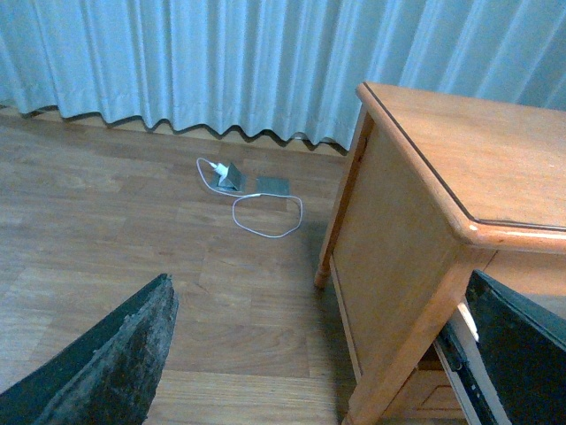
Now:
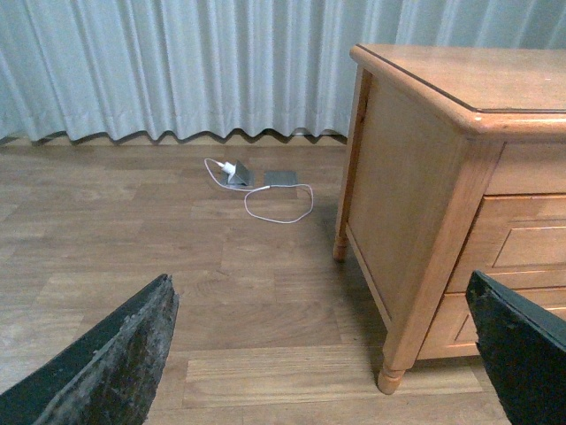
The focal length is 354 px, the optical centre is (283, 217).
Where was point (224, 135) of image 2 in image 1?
[221, 132]
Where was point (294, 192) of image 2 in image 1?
[284, 203]
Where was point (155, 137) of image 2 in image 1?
[150, 125]
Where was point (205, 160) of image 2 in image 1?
[198, 160]
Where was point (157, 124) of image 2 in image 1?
[154, 112]
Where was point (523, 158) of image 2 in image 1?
[512, 263]
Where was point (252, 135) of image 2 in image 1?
[250, 134]
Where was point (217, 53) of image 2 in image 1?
[224, 48]
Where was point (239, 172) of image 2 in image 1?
[231, 175]
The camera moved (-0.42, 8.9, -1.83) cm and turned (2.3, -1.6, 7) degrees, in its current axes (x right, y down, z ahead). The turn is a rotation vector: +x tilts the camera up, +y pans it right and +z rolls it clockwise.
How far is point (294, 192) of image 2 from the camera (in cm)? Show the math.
In image 1: (284, 203)
Lens distortion: small
With the camera's turn undone = (284, 203) rotated by (-2.3, 1.6, -7) degrees = (293, 217)
Shift in y = 217 − 192 = 25 px
Pixels from centre = 217 − 217 = 0 px
Depth = (focal length × move down − pixels from centre × move ahead) ÷ shift = (354 × 8.9 − 0 × (-1.83)) ÷ 25 = (3150.6 − 0) ÷ 25 = 3150.6 ÷ 25 = 126.0 cm
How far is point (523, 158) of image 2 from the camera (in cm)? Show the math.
In image 1: (512, 263)
Lens distortion: small
With the camera's turn undone = (512, 263) rotated by (-2.3, 1.6, -7) degrees = (532, 249)
Shift in y = 249 − 158 = 91 px
Pixels from centre = 249 − 217 = 32 px
Depth = (focal length × move down − pixels from centre × move ahead) ÷ shift = (354 × 8.9 − 32 × (-1.83)) ÷ 91 = (3150.6 − (-58.56)) ÷ 91 = 3209.16 ÷ 91 = 35.3 cm
